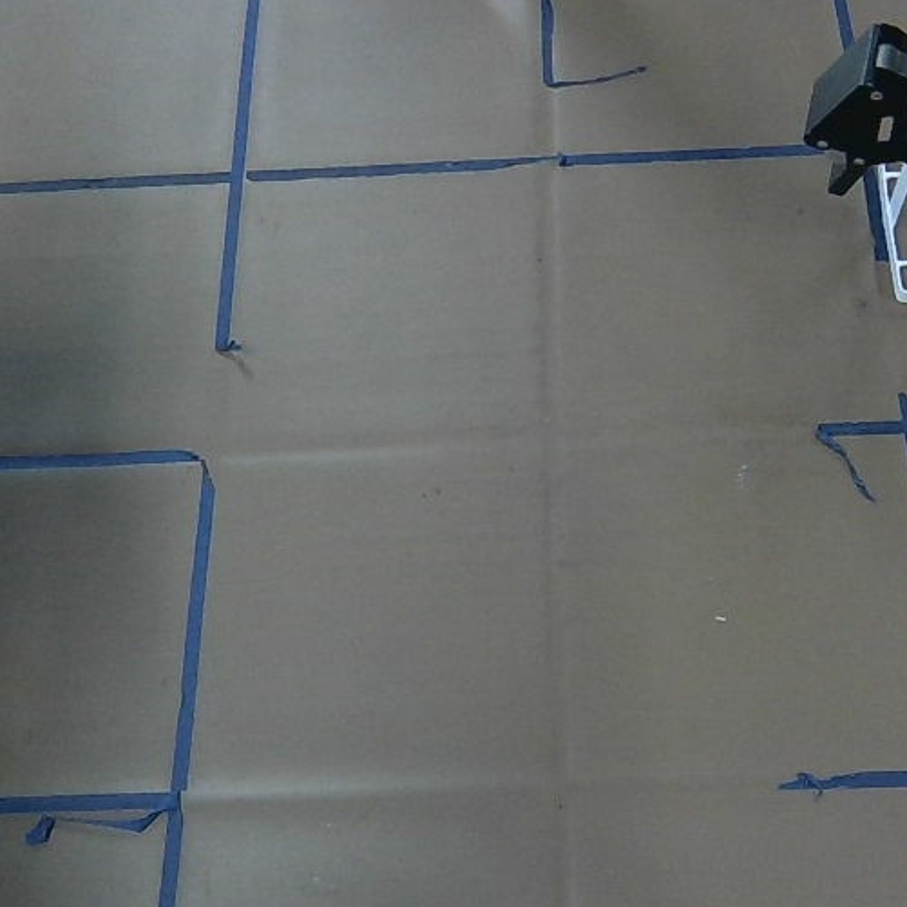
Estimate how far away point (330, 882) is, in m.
0.772
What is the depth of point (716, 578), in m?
0.837
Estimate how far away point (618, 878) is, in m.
0.764
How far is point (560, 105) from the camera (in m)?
1.003
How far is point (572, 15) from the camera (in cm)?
104.2
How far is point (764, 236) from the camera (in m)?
0.945
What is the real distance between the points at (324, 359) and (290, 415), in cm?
5.0
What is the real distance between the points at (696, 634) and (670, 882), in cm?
15.7
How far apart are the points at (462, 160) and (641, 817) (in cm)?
51.6
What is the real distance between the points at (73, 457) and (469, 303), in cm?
30.6
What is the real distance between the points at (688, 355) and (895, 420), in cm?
15.0
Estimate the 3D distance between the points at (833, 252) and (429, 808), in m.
0.494
